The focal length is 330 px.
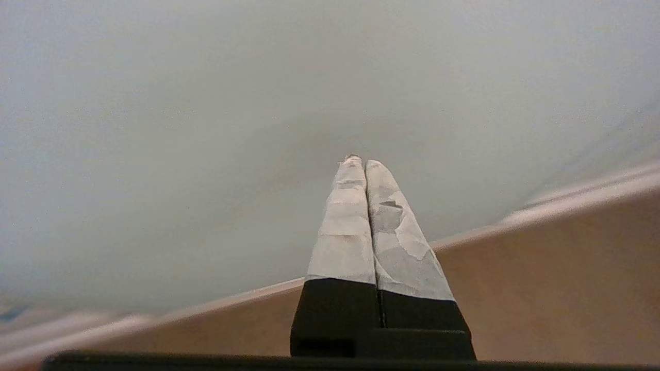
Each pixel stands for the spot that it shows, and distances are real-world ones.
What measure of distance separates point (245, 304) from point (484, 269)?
25.70 inches

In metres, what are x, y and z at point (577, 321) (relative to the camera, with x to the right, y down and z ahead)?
(0.641, 0.349, 0.853)

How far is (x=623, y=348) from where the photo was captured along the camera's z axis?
82.2 cm

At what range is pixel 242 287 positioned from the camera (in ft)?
2.46

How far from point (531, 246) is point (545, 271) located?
0.247ft

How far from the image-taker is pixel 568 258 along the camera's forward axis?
92.7cm

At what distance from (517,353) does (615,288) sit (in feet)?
1.13

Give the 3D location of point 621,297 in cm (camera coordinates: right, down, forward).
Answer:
(78.0, 29.4, 87.9)

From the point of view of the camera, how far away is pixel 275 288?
81.2 centimetres

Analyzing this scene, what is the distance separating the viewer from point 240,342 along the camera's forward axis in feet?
2.73

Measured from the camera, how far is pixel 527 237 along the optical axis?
95.7cm

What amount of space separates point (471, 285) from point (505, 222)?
19.7 centimetres

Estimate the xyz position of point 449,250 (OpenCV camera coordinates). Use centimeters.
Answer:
(32.9, 17.6, 92.5)

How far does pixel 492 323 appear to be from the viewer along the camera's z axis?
851 mm

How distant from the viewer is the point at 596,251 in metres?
0.94

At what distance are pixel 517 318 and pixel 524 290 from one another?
0.08m

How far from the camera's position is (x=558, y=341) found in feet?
2.73

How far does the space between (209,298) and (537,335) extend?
2.690ft
